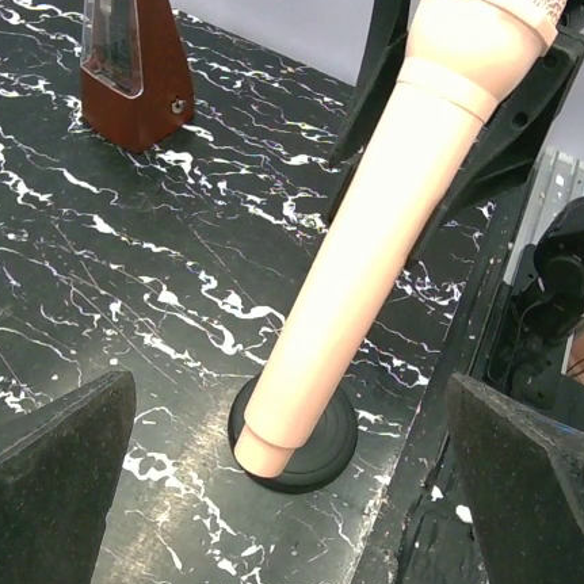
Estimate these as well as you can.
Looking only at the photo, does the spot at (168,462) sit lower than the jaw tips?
yes

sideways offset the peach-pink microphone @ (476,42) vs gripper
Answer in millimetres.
right: 59

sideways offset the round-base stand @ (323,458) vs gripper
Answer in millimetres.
right: 24

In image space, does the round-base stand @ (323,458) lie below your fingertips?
yes

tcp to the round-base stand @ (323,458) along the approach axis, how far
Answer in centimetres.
11.4

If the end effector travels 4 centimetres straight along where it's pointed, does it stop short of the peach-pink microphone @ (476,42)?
yes

